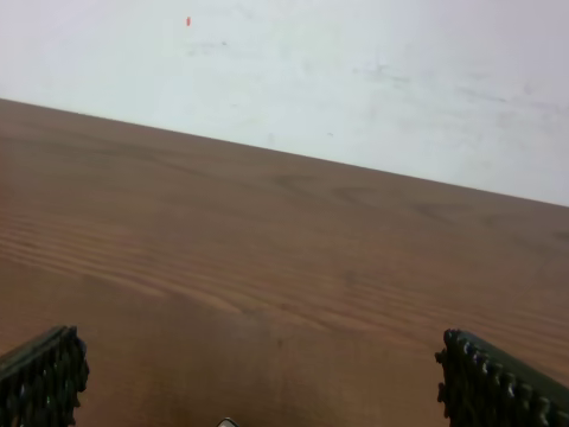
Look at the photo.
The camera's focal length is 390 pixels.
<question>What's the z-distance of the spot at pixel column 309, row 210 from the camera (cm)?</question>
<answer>~48.0 centimeters</answer>
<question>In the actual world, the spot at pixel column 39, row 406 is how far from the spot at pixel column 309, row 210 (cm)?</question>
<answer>~41.1 centimeters</answer>
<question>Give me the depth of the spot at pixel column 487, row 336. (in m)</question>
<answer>~0.348 meters</answer>
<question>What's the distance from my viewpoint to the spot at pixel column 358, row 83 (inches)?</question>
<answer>~21.9 inches</answer>
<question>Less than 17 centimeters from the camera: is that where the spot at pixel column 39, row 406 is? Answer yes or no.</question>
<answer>yes</answer>
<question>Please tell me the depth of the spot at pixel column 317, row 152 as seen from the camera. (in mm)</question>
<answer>~615 millimeters</answer>
